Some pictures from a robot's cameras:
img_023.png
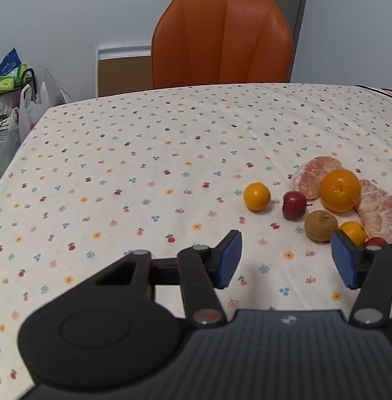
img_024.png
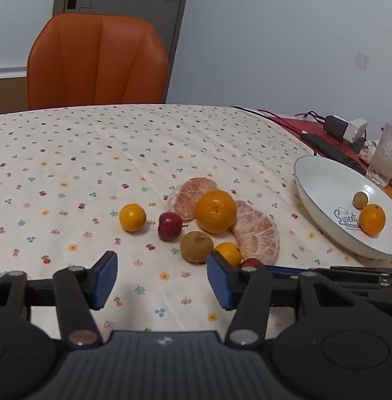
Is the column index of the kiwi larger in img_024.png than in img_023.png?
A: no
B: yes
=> A: no
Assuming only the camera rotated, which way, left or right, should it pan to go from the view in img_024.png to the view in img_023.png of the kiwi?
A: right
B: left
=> B: left
